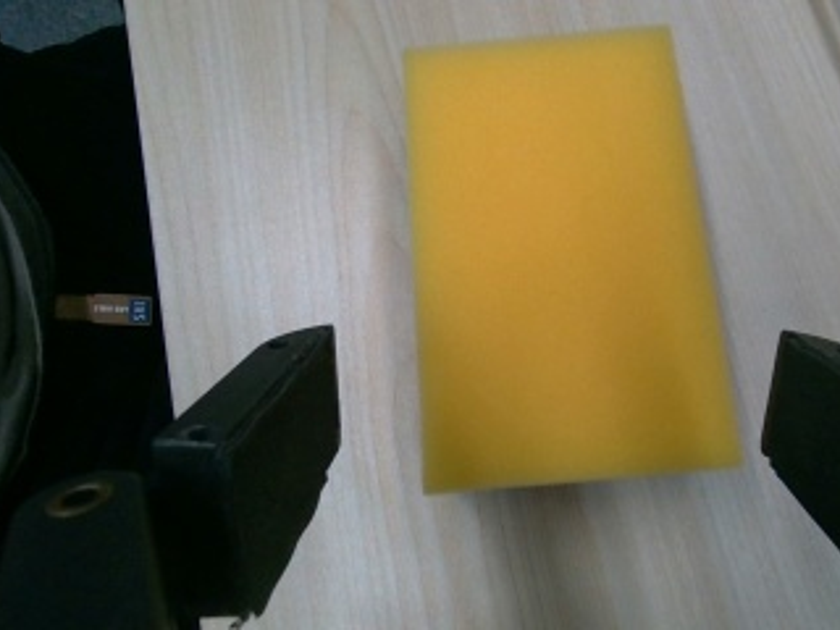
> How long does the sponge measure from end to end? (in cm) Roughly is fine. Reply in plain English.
Approximately 11 centimeters.
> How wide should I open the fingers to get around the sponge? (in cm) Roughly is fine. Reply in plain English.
roughly 7 centimeters
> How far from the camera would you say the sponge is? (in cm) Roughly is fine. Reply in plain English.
Its depth is about 13 centimeters.
